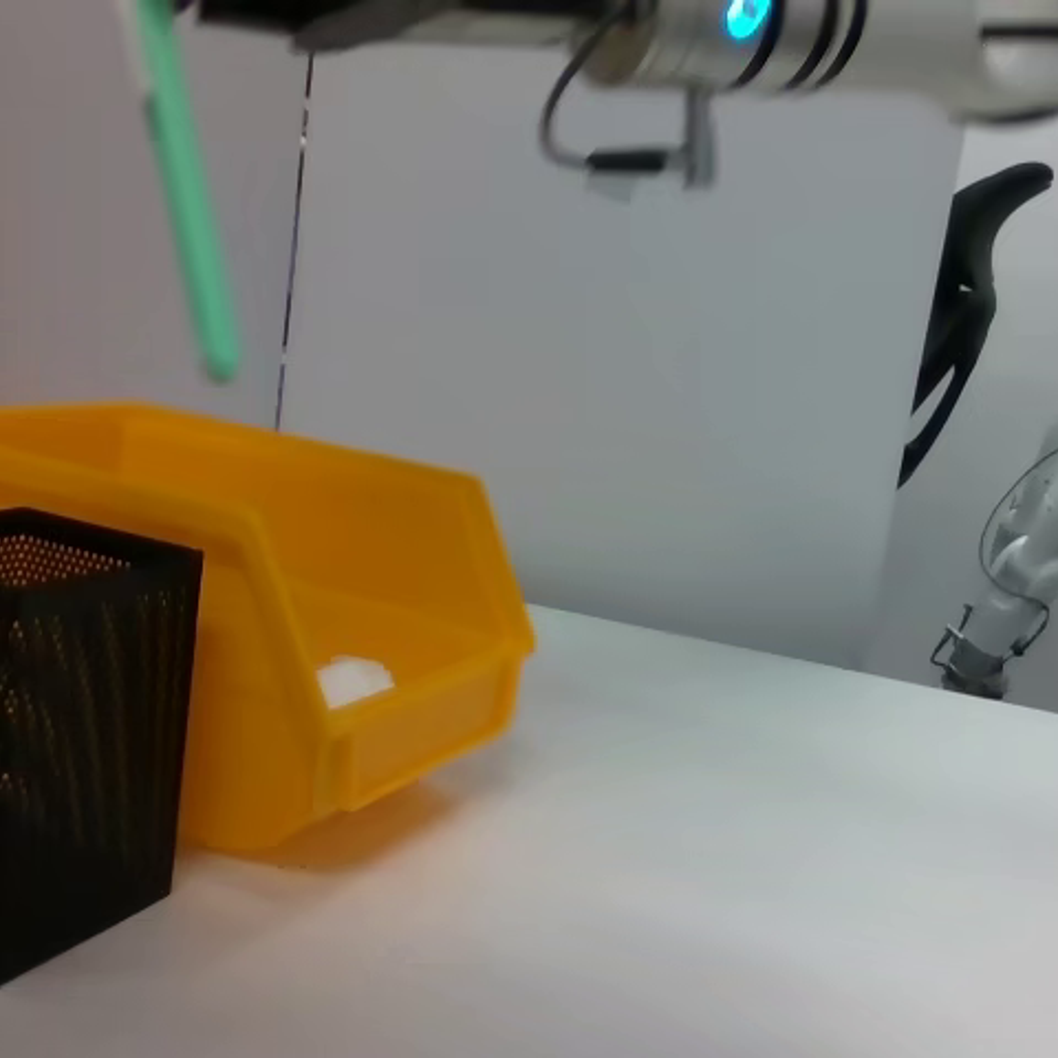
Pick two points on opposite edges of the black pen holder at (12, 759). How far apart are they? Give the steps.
Physical size ≈ 13.8 cm
Opposite edges: (28, 510), (28, 970)
Apparent size = 970 - 510 = 460 px
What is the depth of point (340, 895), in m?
0.43
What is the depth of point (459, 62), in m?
0.81
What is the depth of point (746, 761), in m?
0.60
